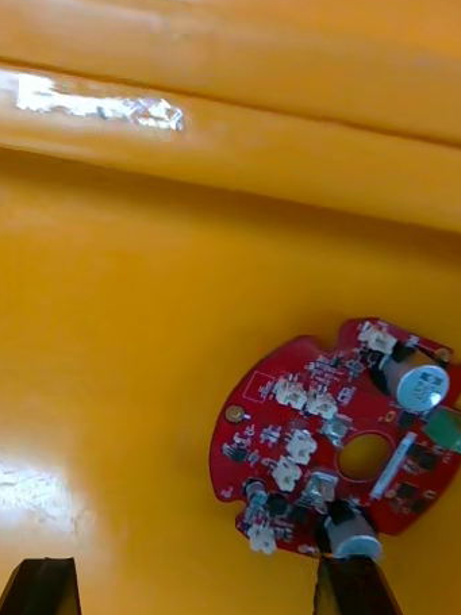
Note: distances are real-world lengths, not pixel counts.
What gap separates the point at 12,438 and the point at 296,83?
0.156 meters

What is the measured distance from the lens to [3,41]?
95 millimetres

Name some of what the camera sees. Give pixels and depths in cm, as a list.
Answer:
- round red circuit board (342,437): 17.8 cm

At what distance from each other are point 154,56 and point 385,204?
51mm

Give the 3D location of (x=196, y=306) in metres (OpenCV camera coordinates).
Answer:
(-0.011, 0.000, 0.176)

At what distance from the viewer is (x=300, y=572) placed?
0.206m

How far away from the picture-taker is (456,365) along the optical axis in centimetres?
17.8

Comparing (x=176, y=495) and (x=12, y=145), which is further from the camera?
(x=176, y=495)

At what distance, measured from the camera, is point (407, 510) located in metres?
0.194

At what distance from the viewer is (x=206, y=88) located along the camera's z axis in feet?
0.322

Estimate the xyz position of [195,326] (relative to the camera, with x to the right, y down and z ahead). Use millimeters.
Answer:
(-12, 6, 178)

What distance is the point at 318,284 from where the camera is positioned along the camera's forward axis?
0.175 metres

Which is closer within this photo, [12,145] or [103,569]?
[12,145]

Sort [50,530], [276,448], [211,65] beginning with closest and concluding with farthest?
1. [211,65]
2. [276,448]
3. [50,530]

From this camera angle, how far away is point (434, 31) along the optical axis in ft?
0.510

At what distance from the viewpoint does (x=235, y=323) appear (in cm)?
17.8

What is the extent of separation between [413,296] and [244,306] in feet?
0.181

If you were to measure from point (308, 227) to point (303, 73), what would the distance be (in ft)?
0.246
